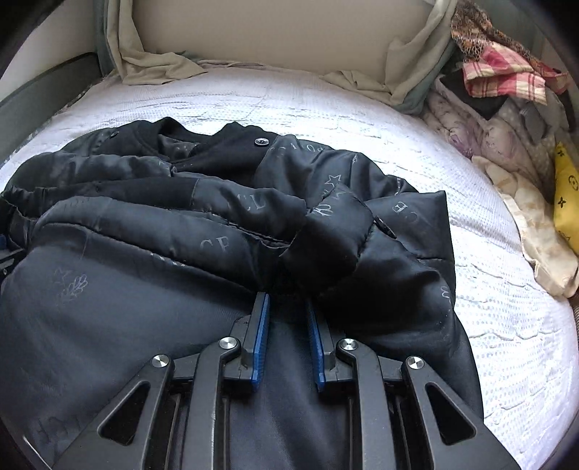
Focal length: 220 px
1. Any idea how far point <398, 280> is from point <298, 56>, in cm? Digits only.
88.6
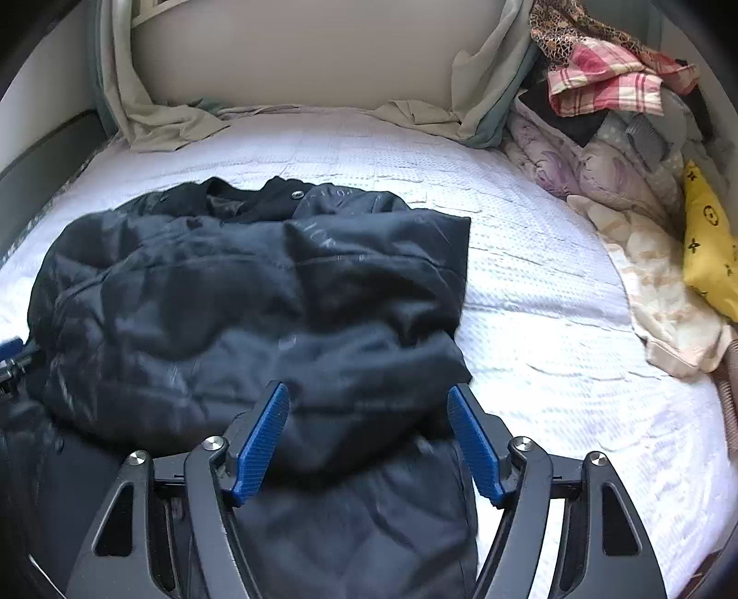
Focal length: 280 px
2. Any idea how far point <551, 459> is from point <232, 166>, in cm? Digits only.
56.7
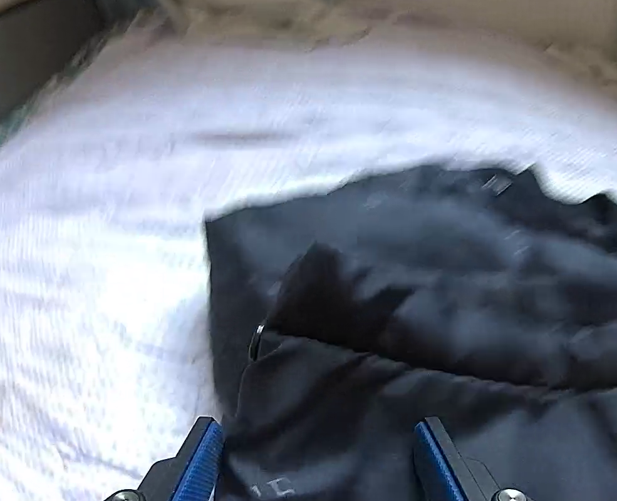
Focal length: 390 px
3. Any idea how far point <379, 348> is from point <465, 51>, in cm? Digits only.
64.8
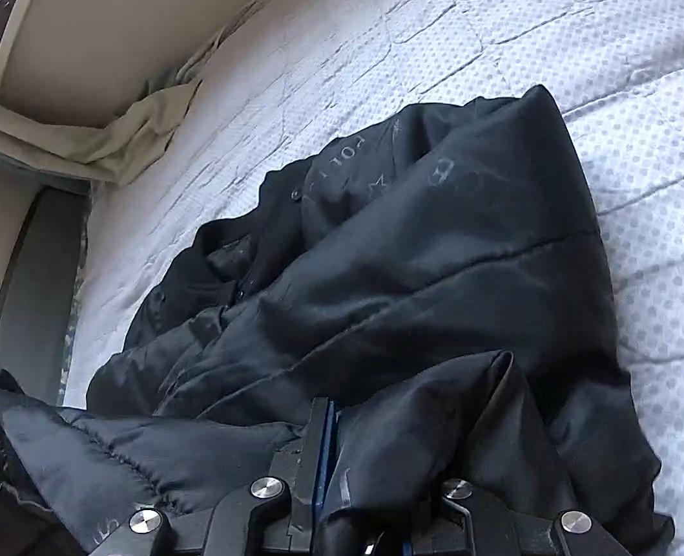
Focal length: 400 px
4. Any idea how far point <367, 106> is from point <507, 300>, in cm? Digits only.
24.3
